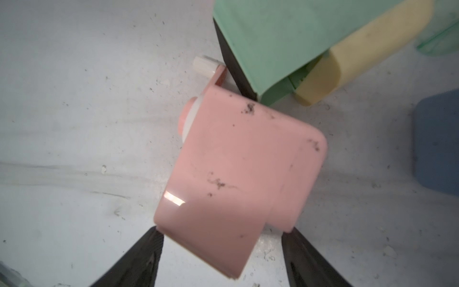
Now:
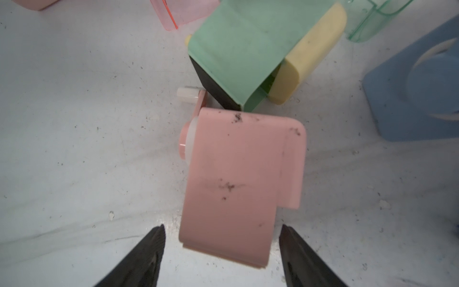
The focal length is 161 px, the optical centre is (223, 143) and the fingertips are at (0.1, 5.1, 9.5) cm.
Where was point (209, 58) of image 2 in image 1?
[234, 26]
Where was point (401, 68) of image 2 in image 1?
out of view
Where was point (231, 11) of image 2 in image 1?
out of view
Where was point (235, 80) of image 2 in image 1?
[258, 62]
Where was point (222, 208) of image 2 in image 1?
[205, 205]
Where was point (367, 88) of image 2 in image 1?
[418, 116]
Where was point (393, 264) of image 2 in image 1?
out of view
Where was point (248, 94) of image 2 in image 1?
[270, 84]
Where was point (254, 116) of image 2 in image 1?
[270, 112]
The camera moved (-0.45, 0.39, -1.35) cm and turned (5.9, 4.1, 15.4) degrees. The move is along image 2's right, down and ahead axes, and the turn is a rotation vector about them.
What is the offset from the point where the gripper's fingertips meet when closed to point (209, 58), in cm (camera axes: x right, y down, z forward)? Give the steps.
In image 1: (234, 26)
Lens distortion: small, but non-square pixels can throw off triangulation
Depth ~ 9.2 cm
Right of the camera ~ -0.8 cm
Down from the camera ~ -4.5 cm
Offset = (right, down, depth) - fingertips = (-0.8, -4.5, 9.2) - (0.1, 5.1, 9.5) = (-0.9, -9.6, -0.3) cm
Between the fingers? no
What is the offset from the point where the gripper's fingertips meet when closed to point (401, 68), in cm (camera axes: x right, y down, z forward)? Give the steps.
In image 1: out of view, so can't triangulate
Depth ~ 9.6 cm
Right of the camera ~ 10.7 cm
Down from the camera ~ -4.2 cm
Offset = (right, down, depth) - fingertips = (10.7, -4.2, 9.6) - (0.1, 5.1, 9.5) = (10.6, -9.3, 0.1) cm
Between the fingers? no
